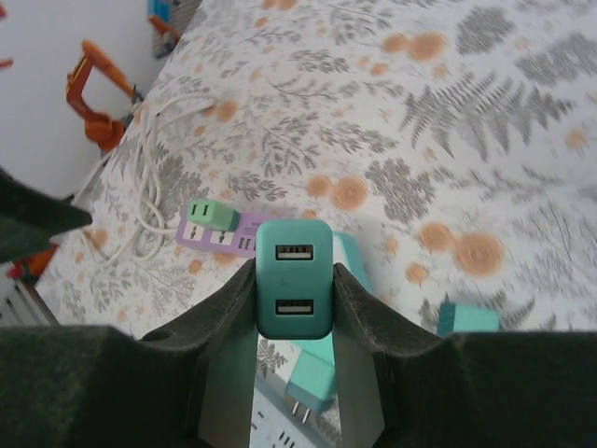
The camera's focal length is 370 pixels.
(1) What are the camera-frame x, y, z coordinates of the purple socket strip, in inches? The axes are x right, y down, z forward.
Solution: (-5.5, 0.7, 18.5)
